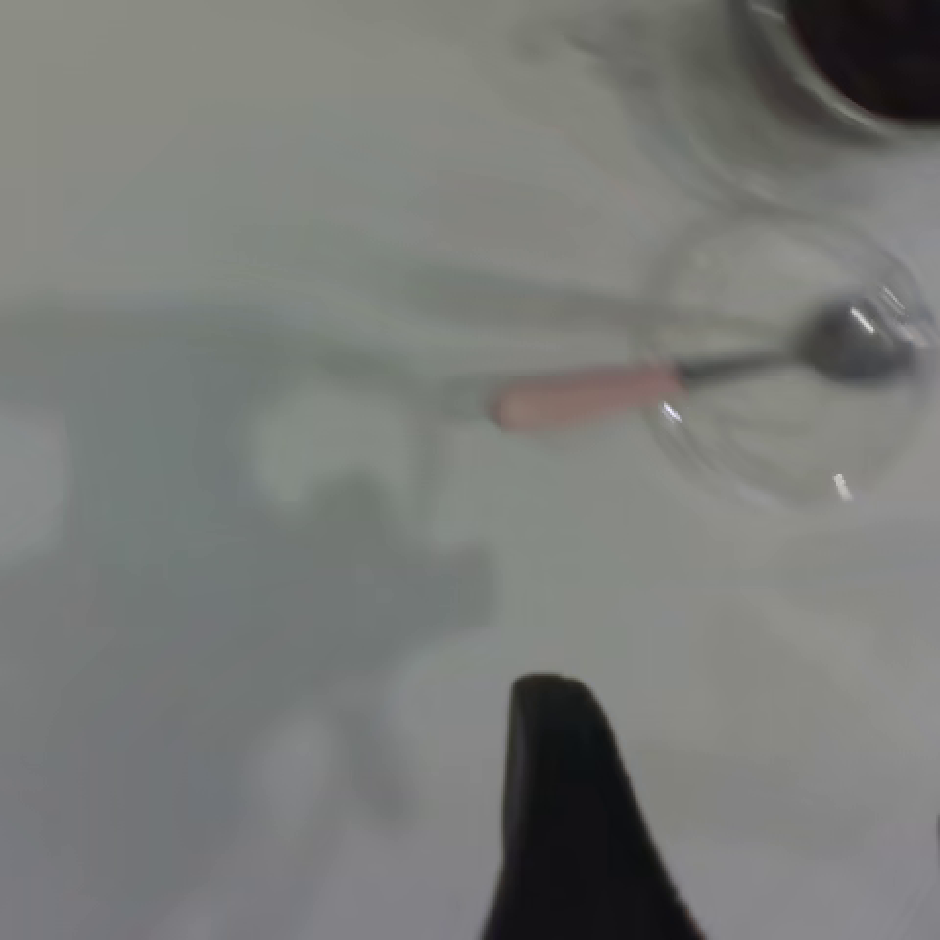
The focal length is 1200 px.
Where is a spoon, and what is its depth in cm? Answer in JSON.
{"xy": [850, 343], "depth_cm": 36.4}
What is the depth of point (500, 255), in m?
0.354
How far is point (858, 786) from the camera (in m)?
0.370
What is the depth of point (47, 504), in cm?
34.2
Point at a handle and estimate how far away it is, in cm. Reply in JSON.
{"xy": [584, 396], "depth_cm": 34.8}
